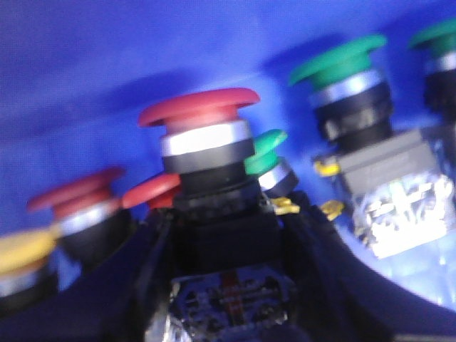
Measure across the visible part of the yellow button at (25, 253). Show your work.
Actual size ~ 1.3 cm
Opposite edges: (18, 233), (29, 264)
Size in the image = sqrt((29 - 18)**2 + (264 - 233)**2) = 33 px
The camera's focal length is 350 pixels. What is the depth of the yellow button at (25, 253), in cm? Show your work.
Depth = focal length * actual size / size in the image = 350 * 1.3 / 33 = 13.8 cm
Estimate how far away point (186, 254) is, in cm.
10.4
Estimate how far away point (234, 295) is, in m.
0.10
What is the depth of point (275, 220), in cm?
10.1
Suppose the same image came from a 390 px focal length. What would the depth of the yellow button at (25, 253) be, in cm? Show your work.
Depth = focal length * actual size / size in the image = 390 * 1.3 / 33 = 15.4 cm
